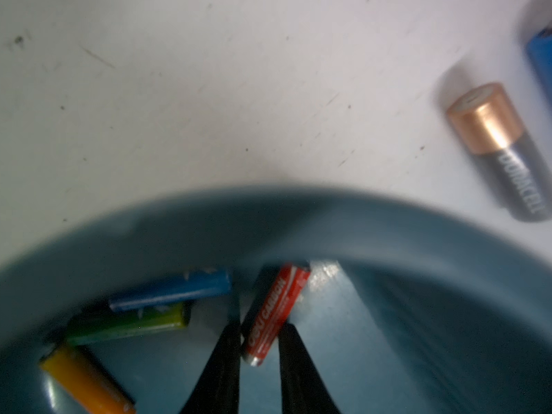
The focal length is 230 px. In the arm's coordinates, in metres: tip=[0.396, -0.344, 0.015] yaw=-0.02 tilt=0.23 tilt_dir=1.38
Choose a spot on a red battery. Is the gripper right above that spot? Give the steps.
Red battery: at (273, 311)
Going straight down, the gripper lands at: (263, 335)
Gap right in the image ≈ 0.004 m
Gap up in the image ≈ 0.014 m
Image right, in the arm's axes = (cos(yaw), sin(yaw)) = (cos(-0.02), sin(-0.02)) = (1.000, -0.020)
Image up, in the arm's axes = (-sin(yaw), cos(yaw)) = (0.020, 1.000)
Move = gap right · image right + gap up · image up = 0.004 · (1.000, -0.020) + 0.014 · (0.020, 1.000) = (0.004, 0.014) m
Goal = tip + move = (0.396, -0.344) + (0.004, 0.014) = (0.400, -0.330) m
Distance to move = √(0.004² + 0.014²) = 0.015 m
Lined up (within 0.02 m)? 0.015 < 0.02, so yes
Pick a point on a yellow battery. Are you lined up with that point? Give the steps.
Yellow battery: at (85, 380)
Going straight down, the gripper lands at: (263, 335)
Gap right in the image ≈ -0.071 m
Gap up in the image ≈ -0.013 m
Image right, in the arm's axes = (cos(yaw), sin(yaw)) = (cos(-0.02), sin(-0.02)) = (1.000, -0.020)
Image up, in the arm's axes = (-sin(yaw), cos(yaw)) = (0.020, 1.000)
Move = gap right · image right + gap up · image up = -0.071 · (1.000, -0.020) + (-0.013) · (0.020, 1.000) = (-0.071, -0.012) m
Goal = tip + move = (0.396, -0.344) + (-0.071, -0.012) = (0.325, -0.356) m
Distance to move = √((-0.071)² + (-0.012)²) = 0.072 m
Lined up (within 0.02 m)? 0.072 ≥ 0.02, so no
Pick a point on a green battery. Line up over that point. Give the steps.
Green battery: at (128, 324)
Going straight down, the gripper lands at: (263, 335)
Gap right in the image ≈ -0.049 m
Gap up in the image ≈ 0.012 m
Image right, in the arm's axes = (cos(yaw), sin(yaw)) = (cos(-0.02), sin(-0.02)) = (1.000, -0.020)
Image up, in the arm's axes = (-sin(yaw), cos(yaw)) = (0.020, 1.000)
Move = gap right · image right + gap up · image up = -0.049 · (1.000, -0.020) + 0.012 · (0.020, 1.000) = (-0.049, 0.013) m
Goal = tip + move = (0.396, -0.344) + (-0.049, 0.013) = (0.347, -0.331) m
Distance to move = √((-0.049)² + 0.013²) = 0.051 m
Lined up before the move (within 0.02 m)? 0.051 ≥ 0.02, so no
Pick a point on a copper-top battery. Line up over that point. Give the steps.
Copper-top battery: at (504, 150)
Going straight down, the gripper lands at: (263, 335)
Gap right in the image ≈ 0.078 m
Gap up in the image ≈ 0.070 m
Image right, in the arm's axes = (cos(yaw), sin(yaw)) = (cos(-0.02), sin(-0.02)) = (1.000, -0.020)
Image up, in the arm's axes = (-sin(yaw), cos(yaw)) = (0.020, 1.000)
Move = gap right · image right + gap up · image up = 0.078 · (1.000, -0.020) + 0.070 · (0.020, 1.000) = (0.079, 0.068) m
Goal = tip + move = (0.396, -0.344) + (0.079, 0.068) = (0.475, -0.276) m
Distance to move = √(0.079² + 0.068²) = 0.104 m
Lined up before the move (within 0.02 m)? 0.104 ≥ 0.02, so no
